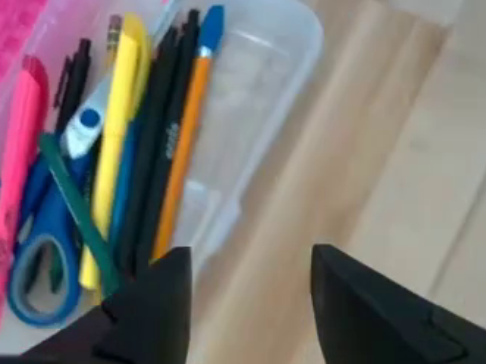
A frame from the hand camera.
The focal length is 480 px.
range to the yellow pencil at (x=116, y=124) from gripper tips (cm):
14.4
the pink marker at (x=16, y=153) along-axis offset from the fingertips (cm):
12.6
the pink marker at (x=16, y=153) sideways distance from gripper (cm):
10.5 left
